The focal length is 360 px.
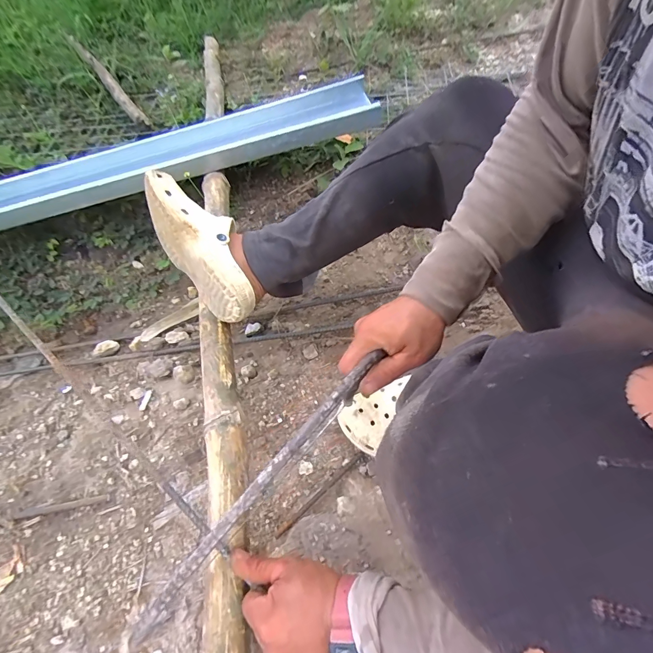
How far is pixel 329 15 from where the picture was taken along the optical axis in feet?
3.61

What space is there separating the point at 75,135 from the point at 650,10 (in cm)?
116.3

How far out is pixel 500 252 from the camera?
0.35 metres

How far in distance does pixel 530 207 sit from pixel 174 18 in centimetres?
134.9

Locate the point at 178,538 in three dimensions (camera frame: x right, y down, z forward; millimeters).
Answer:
(-204, 293, 491)

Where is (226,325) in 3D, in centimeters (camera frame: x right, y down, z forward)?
(-15.4, -0.1, 54.9)

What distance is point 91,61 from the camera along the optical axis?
0.96m

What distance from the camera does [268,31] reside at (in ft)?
3.91

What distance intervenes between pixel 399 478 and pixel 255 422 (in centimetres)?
47.1

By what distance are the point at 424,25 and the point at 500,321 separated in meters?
1.03

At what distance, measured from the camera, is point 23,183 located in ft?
2.49

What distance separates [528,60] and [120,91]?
1122 mm

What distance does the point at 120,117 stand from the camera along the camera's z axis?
955mm

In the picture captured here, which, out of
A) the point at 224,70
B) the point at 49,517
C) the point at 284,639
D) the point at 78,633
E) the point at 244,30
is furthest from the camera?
the point at 244,30

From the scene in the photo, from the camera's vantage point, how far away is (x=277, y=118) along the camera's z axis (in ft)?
2.62

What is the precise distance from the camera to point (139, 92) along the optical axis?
102.1 centimetres

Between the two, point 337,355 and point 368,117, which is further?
point 368,117

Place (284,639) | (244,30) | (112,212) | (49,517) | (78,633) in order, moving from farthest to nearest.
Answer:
(244,30) → (112,212) → (49,517) → (78,633) → (284,639)

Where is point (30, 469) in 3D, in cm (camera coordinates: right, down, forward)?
(-48.5, 23.4, 58.1)

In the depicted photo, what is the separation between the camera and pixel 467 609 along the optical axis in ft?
0.38

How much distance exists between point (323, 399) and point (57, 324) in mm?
584

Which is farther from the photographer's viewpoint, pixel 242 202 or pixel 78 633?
pixel 242 202

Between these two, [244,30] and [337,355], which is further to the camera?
[244,30]
